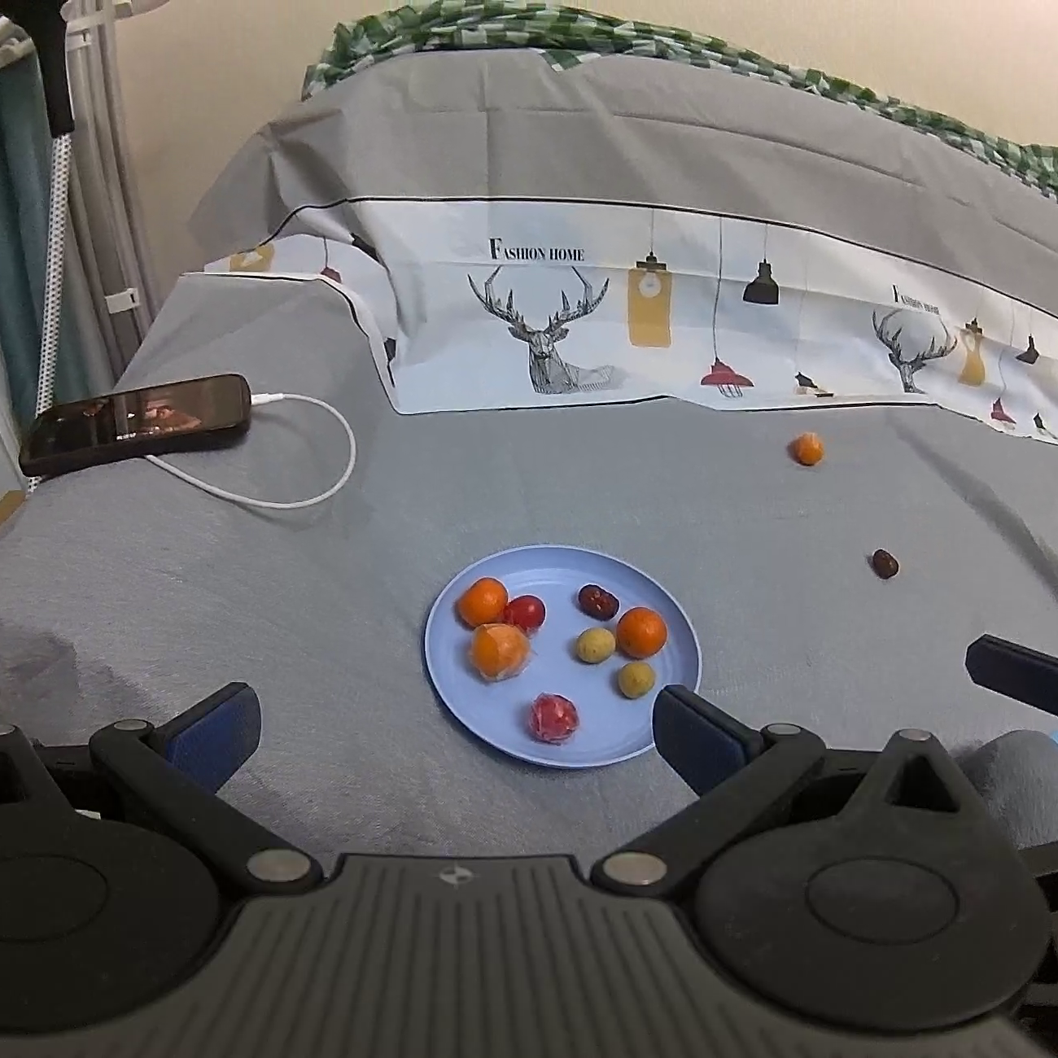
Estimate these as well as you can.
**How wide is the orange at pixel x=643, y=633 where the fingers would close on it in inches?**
1.5 inches

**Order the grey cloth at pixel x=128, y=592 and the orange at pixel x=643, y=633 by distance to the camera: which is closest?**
The grey cloth

